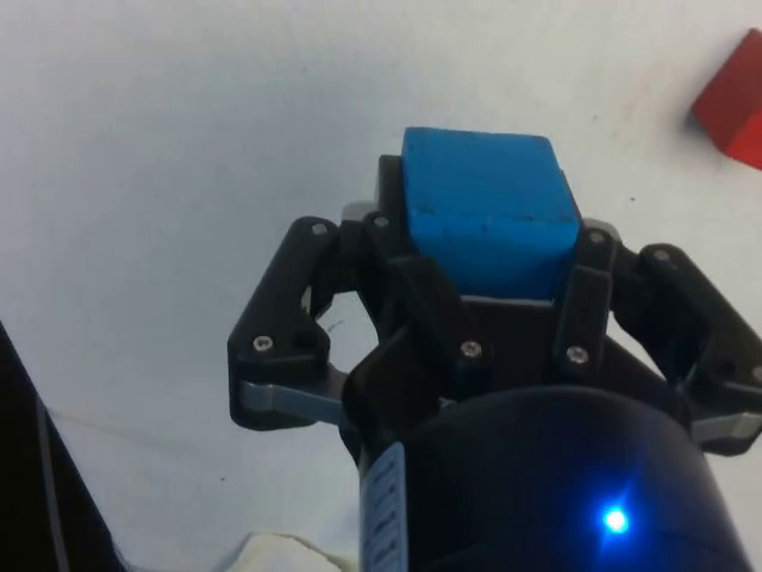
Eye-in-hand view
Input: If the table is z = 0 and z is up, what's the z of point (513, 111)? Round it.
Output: 0.00 metres
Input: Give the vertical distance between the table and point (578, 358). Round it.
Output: 0.27 metres
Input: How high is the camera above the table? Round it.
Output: 0.37 metres
